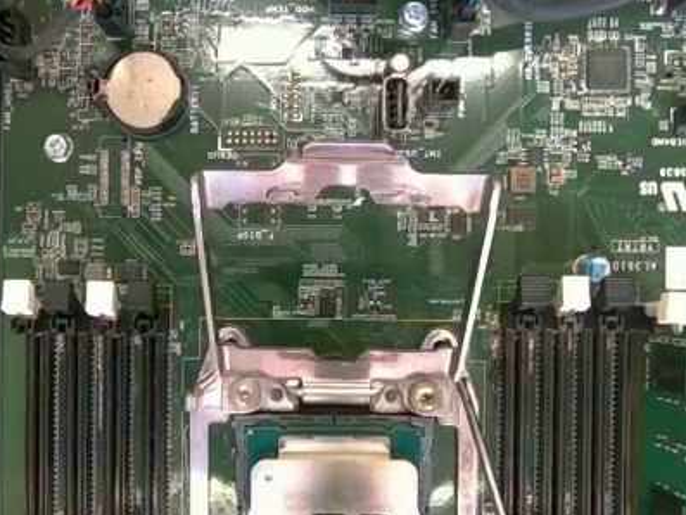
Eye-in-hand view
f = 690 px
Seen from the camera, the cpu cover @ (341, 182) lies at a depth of 18 cm.
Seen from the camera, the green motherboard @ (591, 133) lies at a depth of 19 cm.
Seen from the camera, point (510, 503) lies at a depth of 18 cm.
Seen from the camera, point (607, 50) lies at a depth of 19 cm.
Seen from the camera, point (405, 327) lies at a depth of 18 cm.
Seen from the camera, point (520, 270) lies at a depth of 18 cm.
